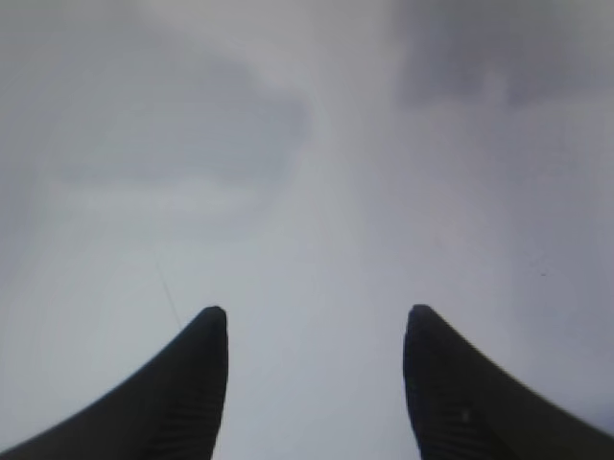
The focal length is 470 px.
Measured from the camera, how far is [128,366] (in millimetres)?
267

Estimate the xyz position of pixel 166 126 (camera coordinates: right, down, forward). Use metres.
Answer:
(-0.073, -0.046, 0.244)

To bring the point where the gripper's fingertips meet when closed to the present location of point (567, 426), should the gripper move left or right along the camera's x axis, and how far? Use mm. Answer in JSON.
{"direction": "right", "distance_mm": 36}

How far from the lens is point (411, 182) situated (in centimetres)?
24.9

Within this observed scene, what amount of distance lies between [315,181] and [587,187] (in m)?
0.14

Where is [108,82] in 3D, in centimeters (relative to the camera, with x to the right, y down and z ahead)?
(-10.1, -6.7, 24.1)

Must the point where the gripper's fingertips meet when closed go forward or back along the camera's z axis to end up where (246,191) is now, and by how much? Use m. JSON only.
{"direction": "forward", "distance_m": 0.130}

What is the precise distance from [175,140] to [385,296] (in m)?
0.14

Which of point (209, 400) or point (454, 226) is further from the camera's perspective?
point (454, 226)

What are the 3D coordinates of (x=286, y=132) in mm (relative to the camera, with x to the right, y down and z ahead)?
(-11, -43, 245)

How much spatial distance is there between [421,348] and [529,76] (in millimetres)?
191

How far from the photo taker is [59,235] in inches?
9.99

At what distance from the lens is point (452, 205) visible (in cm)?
25.1

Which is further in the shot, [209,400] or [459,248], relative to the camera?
[459,248]

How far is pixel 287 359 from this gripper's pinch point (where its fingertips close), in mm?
154

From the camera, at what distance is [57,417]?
272mm

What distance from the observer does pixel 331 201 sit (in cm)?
25.1

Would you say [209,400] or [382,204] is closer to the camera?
[209,400]

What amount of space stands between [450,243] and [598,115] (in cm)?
9.9

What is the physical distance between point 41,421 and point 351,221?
0.21 metres

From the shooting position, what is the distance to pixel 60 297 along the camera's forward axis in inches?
10.23

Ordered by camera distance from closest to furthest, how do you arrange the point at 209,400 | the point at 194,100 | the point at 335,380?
the point at 209,400
the point at 194,100
the point at 335,380

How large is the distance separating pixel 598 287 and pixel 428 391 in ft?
0.68

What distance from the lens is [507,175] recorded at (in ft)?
0.82

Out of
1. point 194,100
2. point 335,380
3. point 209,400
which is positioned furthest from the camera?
point 335,380

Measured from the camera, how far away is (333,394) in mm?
270

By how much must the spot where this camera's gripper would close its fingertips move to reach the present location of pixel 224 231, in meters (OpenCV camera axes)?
(-0.047, -0.023, 0.133)
